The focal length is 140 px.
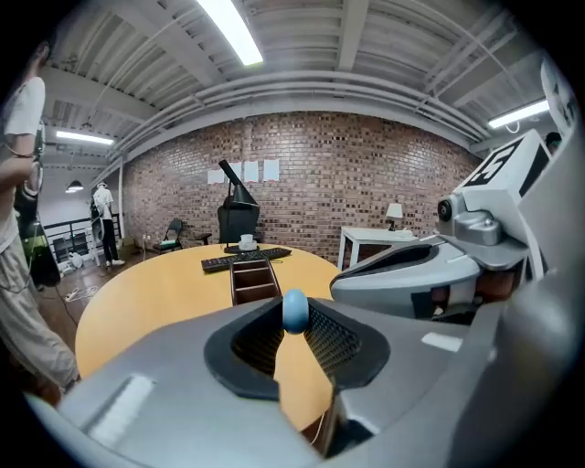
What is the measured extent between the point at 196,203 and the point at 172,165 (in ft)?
3.229

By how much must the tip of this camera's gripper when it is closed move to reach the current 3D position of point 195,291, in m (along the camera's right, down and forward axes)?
(-0.330, 0.144, 0.275)

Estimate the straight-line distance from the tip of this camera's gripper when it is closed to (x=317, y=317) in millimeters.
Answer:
26

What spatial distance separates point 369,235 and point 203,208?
240.9 centimetres

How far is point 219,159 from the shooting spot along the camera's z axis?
6.018 feet

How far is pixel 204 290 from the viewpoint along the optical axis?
0.397m

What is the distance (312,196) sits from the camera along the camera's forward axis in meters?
1.791

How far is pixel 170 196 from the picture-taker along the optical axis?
2.055m

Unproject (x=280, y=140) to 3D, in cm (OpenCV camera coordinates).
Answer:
(-16.0, -127.0, 169.4)

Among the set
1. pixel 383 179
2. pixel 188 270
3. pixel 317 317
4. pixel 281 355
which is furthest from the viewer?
pixel 383 179

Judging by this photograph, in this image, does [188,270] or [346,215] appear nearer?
[188,270]

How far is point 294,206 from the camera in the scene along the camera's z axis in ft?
6.034

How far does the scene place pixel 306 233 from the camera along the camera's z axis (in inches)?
74.42

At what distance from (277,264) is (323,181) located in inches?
57.27

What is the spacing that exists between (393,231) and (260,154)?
2058mm

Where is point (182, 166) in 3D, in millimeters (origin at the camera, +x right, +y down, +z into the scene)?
(-1933, -1158, 1925)

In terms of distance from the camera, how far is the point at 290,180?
1783 millimetres

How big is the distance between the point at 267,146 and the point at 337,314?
6.902ft

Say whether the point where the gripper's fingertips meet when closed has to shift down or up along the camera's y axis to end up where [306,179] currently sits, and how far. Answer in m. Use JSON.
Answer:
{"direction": "up", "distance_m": 0.753}

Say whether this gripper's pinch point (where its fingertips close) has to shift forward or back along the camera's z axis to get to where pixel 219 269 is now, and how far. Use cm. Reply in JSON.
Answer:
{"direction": "forward", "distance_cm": 43.2}

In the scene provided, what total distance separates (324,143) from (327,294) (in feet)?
6.197

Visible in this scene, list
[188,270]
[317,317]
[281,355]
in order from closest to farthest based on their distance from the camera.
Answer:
1. [317,317]
2. [281,355]
3. [188,270]

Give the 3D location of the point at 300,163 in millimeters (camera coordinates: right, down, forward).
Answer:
(113, -924, 1725)

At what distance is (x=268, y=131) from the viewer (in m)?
1.684

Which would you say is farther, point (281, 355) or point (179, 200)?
point (179, 200)

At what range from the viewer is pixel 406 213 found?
5.463 feet

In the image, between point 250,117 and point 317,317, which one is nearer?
point 317,317
